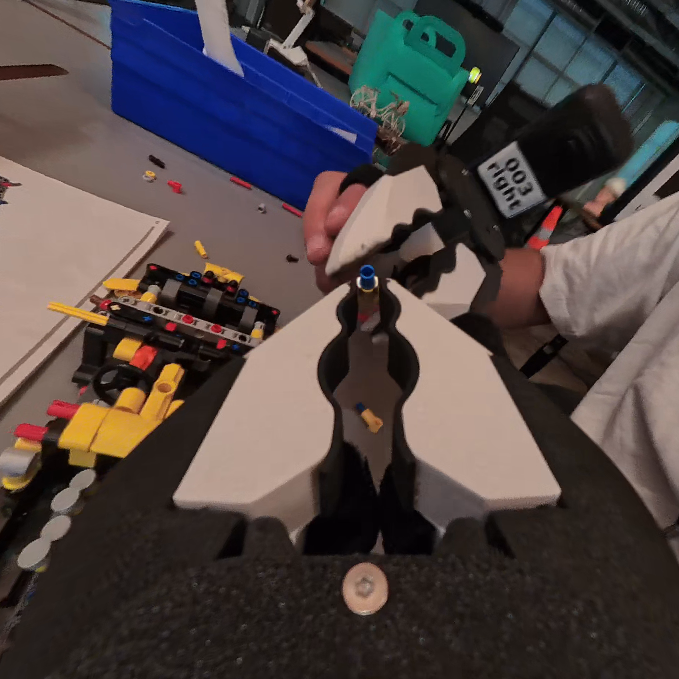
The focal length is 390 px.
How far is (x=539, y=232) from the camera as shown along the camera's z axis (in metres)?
1.975

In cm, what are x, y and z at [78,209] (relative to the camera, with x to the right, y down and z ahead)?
(-18.5, -9.5, 29.5)

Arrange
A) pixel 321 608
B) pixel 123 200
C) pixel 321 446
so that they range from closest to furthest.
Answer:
pixel 321 608, pixel 321 446, pixel 123 200

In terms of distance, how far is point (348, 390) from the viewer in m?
0.290

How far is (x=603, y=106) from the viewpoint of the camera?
171 mm

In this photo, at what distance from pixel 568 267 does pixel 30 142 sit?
1.710ft

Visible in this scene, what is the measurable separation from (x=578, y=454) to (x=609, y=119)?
0.616 feet

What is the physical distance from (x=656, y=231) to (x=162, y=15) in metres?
0.587

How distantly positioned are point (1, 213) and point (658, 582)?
349 millimetres

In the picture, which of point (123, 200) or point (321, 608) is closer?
point (321, 608)

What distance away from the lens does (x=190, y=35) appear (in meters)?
0.510

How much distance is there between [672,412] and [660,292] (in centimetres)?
12.3

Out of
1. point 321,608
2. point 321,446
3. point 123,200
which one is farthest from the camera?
point 123,200

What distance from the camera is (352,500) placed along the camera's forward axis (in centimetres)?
19.2

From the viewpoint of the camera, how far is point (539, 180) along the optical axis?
0.211 metres

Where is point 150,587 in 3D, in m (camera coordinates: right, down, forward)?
(-0.025, 0.033, 0.058)

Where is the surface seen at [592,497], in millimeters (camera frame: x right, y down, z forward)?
(42, 26, 62)

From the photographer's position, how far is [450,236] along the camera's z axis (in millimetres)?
216

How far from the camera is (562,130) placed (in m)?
0.188

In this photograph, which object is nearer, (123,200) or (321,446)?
(321,446)

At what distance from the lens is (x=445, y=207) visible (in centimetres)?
21.1

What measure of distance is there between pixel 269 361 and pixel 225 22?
0.398 metres
